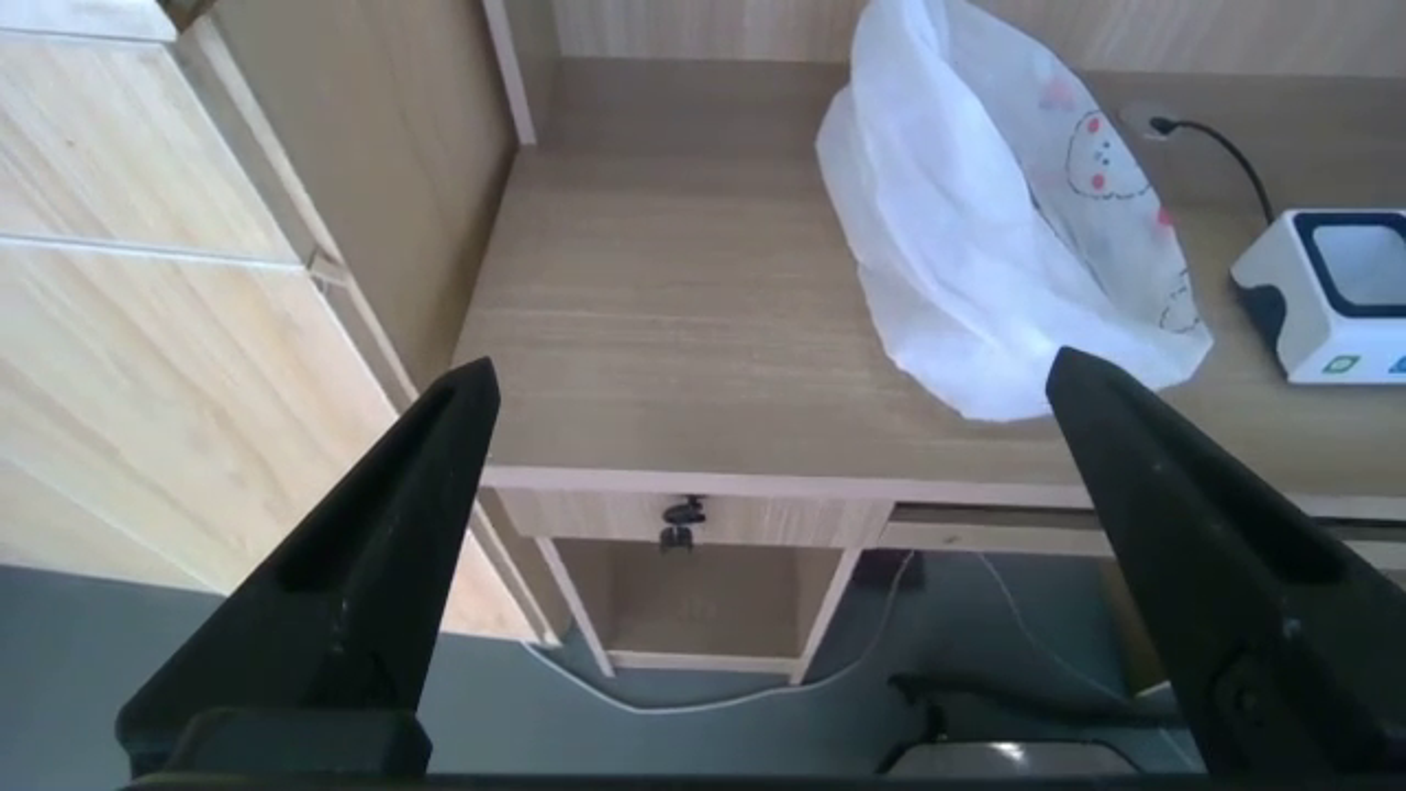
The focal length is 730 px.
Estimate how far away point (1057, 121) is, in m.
0.570
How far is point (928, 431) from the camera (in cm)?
48.1
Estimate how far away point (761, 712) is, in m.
1.051
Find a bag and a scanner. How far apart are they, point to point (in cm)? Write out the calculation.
Bag: pixel (991, 209), depth ≈ 46.0 cm
Scanner: pixel (1330, 286), depth ≈ 47.7 cm
Gap in the image plane ≈ 23.8 cm
Depth gap = 47.7 − 46.0 = 1.7 cm
Distance = √(gap in the image plane² + depth gap²) = √(23.8² + 1.7²) = 23.9 cm
